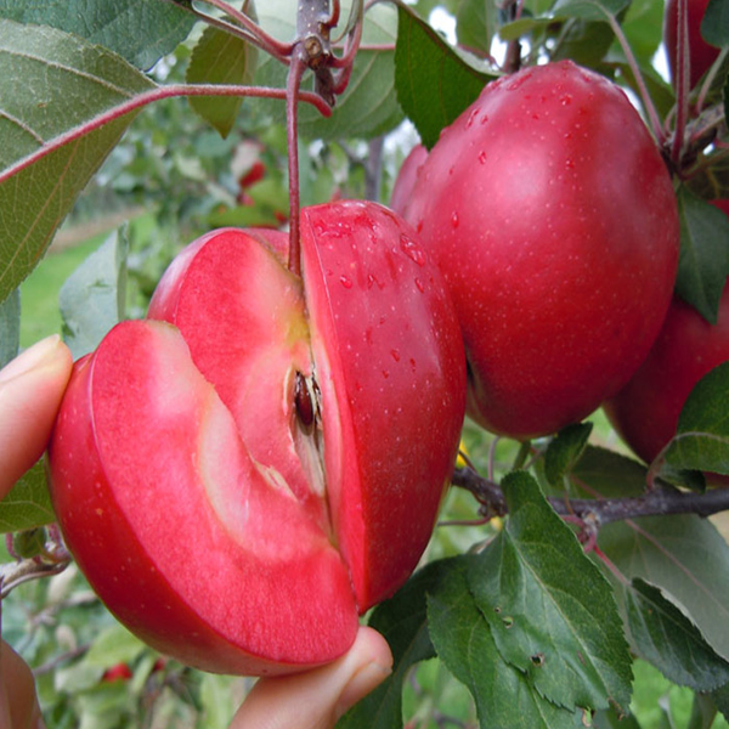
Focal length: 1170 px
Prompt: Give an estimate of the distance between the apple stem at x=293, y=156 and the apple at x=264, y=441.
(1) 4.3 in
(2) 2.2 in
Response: (2) 2.2 in

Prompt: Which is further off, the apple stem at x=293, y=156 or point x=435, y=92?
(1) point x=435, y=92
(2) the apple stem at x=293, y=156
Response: (1) point x=435, y=92

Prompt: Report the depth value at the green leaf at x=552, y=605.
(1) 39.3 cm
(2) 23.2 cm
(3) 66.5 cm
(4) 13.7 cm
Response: (2) 23.2 cm

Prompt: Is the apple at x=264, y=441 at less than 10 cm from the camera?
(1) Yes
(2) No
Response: (2) No

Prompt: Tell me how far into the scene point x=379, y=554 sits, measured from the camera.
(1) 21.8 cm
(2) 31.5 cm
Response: (1) 21.8 cm

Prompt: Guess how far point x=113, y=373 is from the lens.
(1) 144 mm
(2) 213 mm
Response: (2) 213 mm

